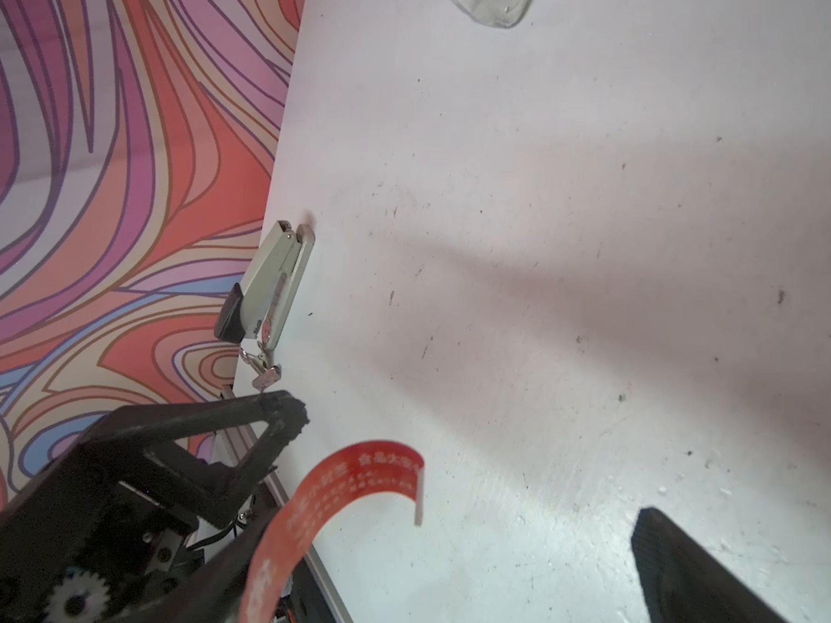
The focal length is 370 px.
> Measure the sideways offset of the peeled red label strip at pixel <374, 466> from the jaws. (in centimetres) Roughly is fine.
Left by 3 cm.
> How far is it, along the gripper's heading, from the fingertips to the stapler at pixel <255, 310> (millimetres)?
About 300 mm.
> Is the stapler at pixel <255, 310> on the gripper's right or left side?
Left.
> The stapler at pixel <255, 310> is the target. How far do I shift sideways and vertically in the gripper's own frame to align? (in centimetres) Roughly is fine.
Left by 23 cm, down by 8 cm.
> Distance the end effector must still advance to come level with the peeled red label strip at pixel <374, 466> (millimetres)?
About 25 mm.
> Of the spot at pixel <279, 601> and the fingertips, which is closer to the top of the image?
The fingertips.
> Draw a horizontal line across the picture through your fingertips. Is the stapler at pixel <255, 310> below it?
No.
